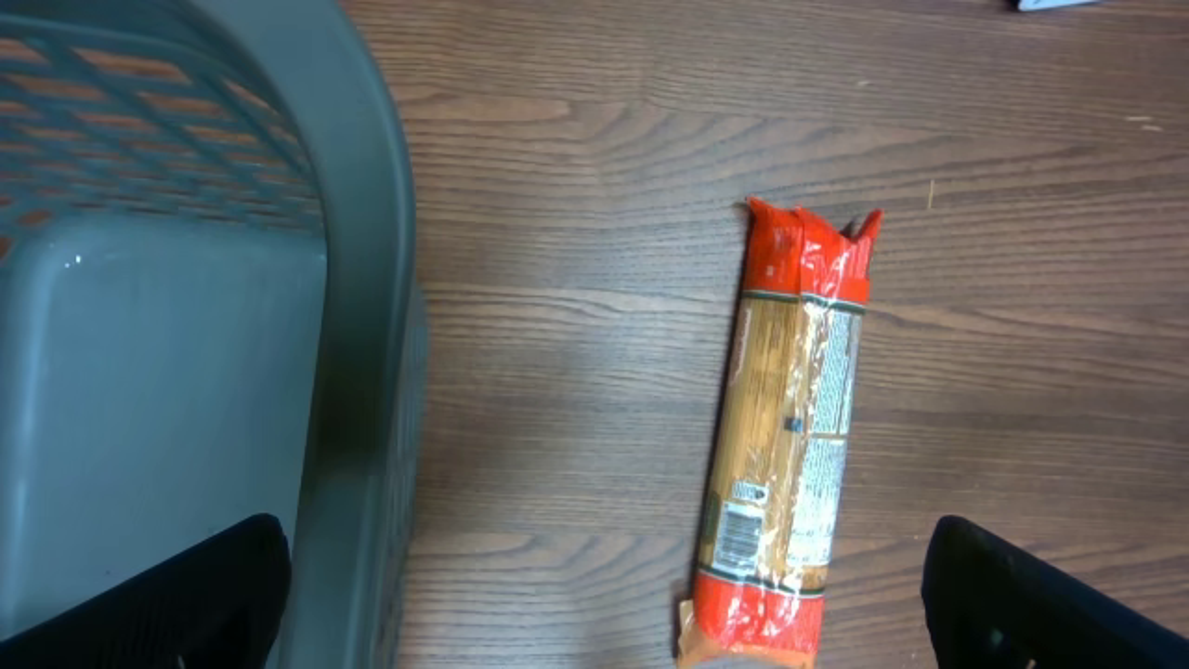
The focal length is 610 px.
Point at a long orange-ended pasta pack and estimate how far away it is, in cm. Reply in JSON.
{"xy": [753, 612], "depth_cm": 37.7}
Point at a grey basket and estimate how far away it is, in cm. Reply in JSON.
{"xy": [212, 309], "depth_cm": 36.1}
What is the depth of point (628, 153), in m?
0.398
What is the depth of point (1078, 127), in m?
0.424
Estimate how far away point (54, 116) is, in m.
0.204
